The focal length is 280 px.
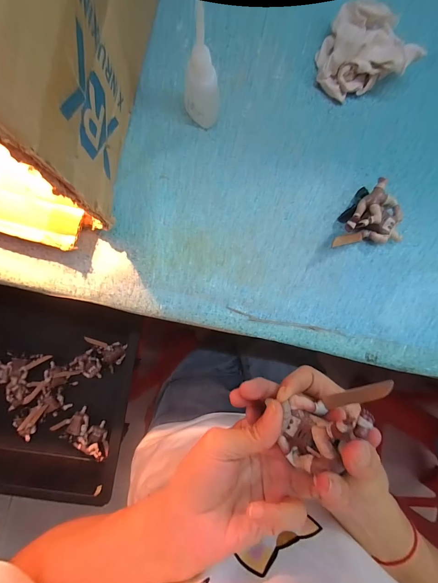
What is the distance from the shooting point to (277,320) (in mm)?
263

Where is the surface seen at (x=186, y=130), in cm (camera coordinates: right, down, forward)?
(-3.0, -15.2, 26.5)

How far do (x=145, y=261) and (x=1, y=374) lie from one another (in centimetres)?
47.6

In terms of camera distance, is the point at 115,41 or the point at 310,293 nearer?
the point at 115,41

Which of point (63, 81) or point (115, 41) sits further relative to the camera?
point (115, 41)

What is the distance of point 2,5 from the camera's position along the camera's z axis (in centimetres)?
10.4

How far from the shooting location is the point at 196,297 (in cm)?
25.9

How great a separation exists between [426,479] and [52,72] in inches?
54.70

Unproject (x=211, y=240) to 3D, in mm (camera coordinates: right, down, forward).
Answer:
(-7, -48, 262)

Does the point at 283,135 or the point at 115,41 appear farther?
the point at 283,135

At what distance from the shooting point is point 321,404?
17.5 centimetres

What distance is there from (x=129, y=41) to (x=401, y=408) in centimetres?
103.8

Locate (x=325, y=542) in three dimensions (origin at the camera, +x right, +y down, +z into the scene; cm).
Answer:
(8.2, 19.2, 20.5)

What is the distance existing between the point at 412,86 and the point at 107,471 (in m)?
0.65

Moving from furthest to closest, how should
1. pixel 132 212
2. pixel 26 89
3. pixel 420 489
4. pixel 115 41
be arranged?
pixel 420 489 → pixel 132 212 → pixel 115 41 → pixel 26 89

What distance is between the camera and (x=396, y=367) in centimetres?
26.9

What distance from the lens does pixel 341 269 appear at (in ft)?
0.88

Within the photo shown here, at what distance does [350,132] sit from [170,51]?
0.621 feet

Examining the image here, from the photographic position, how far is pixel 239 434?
0.17 meters

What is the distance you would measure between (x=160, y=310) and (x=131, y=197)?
0.356 ft

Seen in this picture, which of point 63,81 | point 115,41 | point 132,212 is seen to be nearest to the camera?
point 63,81

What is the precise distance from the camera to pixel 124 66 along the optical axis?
224mm

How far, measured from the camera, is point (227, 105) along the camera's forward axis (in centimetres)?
26.7
